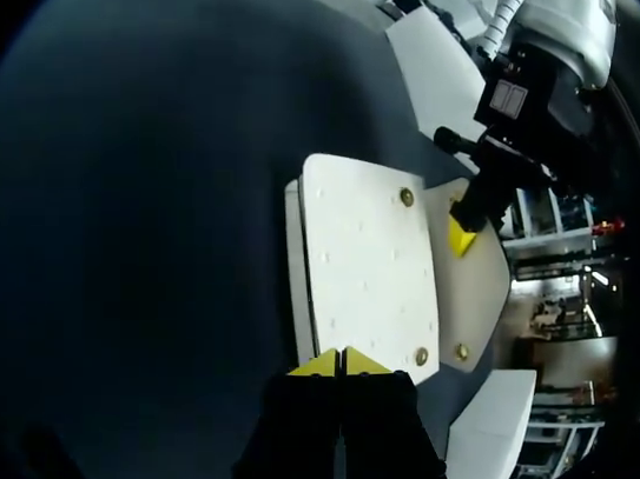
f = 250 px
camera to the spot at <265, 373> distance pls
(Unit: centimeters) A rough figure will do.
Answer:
18 cm
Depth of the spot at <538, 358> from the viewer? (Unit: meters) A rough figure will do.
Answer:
2.40 m
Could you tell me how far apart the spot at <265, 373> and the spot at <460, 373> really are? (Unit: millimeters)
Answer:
409 mm
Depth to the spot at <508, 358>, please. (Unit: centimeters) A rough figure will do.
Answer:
284 cm
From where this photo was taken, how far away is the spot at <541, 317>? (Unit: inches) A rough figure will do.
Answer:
100 in
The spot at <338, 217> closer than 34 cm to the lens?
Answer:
yep
